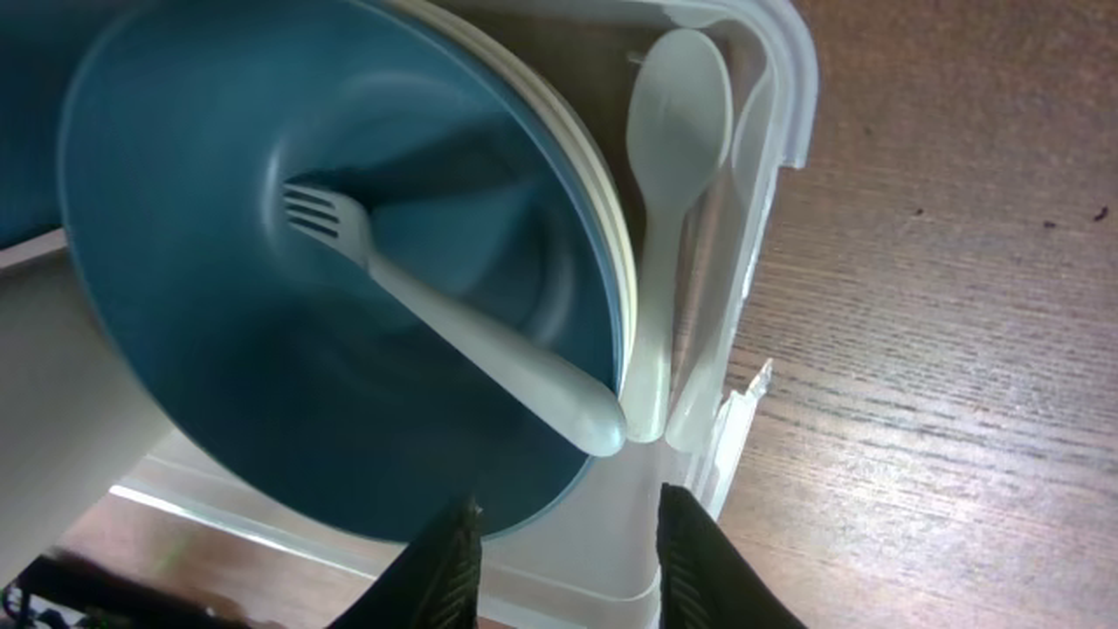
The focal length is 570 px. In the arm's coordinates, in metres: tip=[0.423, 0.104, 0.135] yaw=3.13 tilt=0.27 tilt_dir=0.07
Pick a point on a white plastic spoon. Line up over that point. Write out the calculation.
White plastic spoon: at (676, 133)
Where the gripper would land: (652, 253)
Offset right in the picture ≈ 0.006 m
Offset up in the picture ≈ 0.045 m
Picture right, in the arm's axes = (cos(yaw), sin(yaw)) = (cos(3.13), sin(3.13)) = (-1.000, 0.012)
Picture up, in the arm's axes = (-sin(yaw), cos(yaw)) = (-0.012, -1.000)
Move = offset right × picture right + offset up × picture up = 0.006 × (-1.000, 0.012) + 0.045 × (-0.012, -1.000) = (-0.007, -0.045) m
New position = tip + move = (0.423, 0.104) + (-0.007, -0.045) = (0.416, 0.059) m
Length of the move = √((-0.007)² + (-0.045)²) = 0.046 m
Lined up before moving (within 0.02 m)? 0.046 ≥ 0.02, so no
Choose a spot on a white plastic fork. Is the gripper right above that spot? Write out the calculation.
White plastic fork: at (552, 387)
Where the gripper would land: (652, 253)
Offset right in the picture ≈ -0.014 m
Offset up in the picture ≈ -0.006 m
Picture right, in the arm's axes = (cos(yaw), sin(yaw)) = (cos(3.13), sin(3.13)) = (-1.000, 0.012)
Picture up, in the arm's axes = (-sin(yaw), cos(yaw)) = (-0.012, -1.000)
Move = offset right × picture right + offset up × picture up = -0.014 × (-1.000, 0.012) + (-0.006) × (-0.012, -1.000) = (0.014, 0.006) m
New position = tip + move = (0.423, 0.104) + (0.014, 0.006) = (0.437, 0.110) m
Length of the move = √(0.014² + 0.006²) = 0.015 m
Lined up (within 0.02 m)? 0.015 < 0.02, so yes
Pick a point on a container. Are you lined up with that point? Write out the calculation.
Container: at (568, 573)
Where the gripper would land: (652, 253)
Offset right in the picture ≈ -0.013 m
Offset up in the picture ≈ -0.097 m
Picture right, in the arm's axes = (cos(yaw), sin(yaw)) = (cos(3.13), sin(3.13)) = (-1.000, 0.012)
Picture up, in the arm's axes = (-sin(yaw), cos(yaw)) = (-0.012, -1.000)
Move = offset right × picture right + offset up × picture up = -0.013 × (-1.000, 0.012) + (-0.097) × (-0.012, -1.000) = (0.014, 0.097) m
New position = tip + move = (0.423, 0.104) + (0.014, 0.097) = (0.437, 0.201) m
Length of the move = √(0.014² + 0.097²) = 0.098 m
Lined up (within 0.02 m)? 0.098 ≥ 0.02, so no
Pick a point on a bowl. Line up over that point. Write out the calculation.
Bowl: at (238, 96)
Where the gripper would land: (652, 253)
Offset right in the picture ≈ -0.124 m
Offset up in the picture ≈ 0.058 m
Picture right, in the arm's axes = (cos(yaw), sin(yaw)) = (cos(3.13), sin(3.13)) = (-1.000, 0.012)
Picture up, in the arm's axes = (-sin(yaw), cos(yaw)) = (-0.012, -1.000)
Move = offset right × picture right + offset up × picture up = -0.124 × (-1.000, 0.012) + 0.058 × (-0.012, -1.000) = (0.123, -0.059) m
New position = tip + move = (0.423, 0.104) + (0.123, -0.059) = (0.546, 0.045) m
Length of the move = √(0.123² + (-0.059)²) = 0.136 m
Lined up before moving (within 0.02 m)? 0.136 ≥ 0.02, so no
